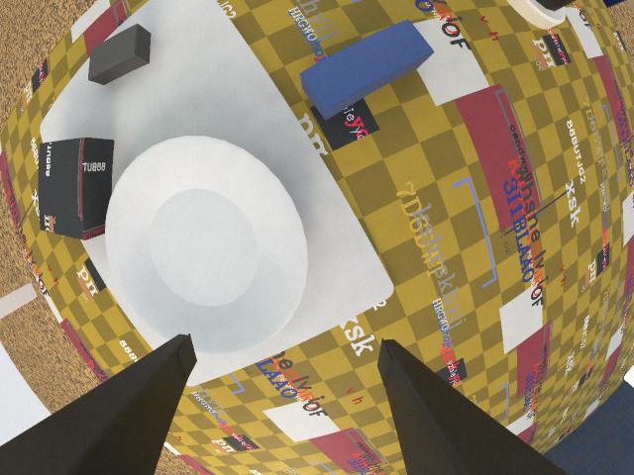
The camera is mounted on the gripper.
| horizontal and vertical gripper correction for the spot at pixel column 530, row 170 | Right by 8.2 in / up by 3.6 in. |
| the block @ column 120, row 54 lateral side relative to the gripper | Left. |
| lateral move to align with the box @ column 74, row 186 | Left by 6.7 in. |
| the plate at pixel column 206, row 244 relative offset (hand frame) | Left by 2.5 in / up by 1.0 in / forward by 3.4 in. |
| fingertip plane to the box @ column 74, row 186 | 2.3 in. |
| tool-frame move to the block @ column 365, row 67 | Right by 1.8 in / up by 5.6 in / forward by 2.3 in. |
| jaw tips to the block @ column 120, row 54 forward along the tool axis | 2.9 in. |
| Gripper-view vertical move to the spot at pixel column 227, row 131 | Up. |
